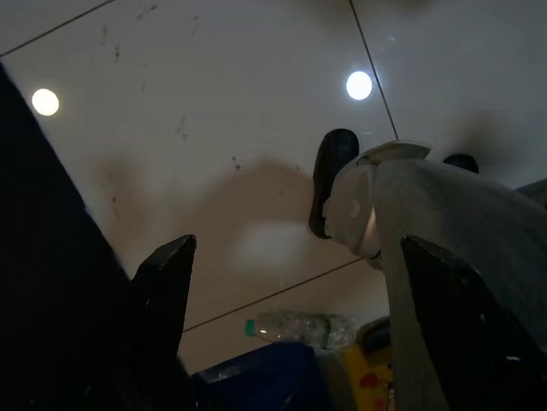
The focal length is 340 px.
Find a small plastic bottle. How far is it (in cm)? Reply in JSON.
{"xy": [331, 331], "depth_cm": 57.0}
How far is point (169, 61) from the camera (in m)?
0.53
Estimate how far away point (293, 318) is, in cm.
59.0
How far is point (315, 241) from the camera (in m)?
0.59
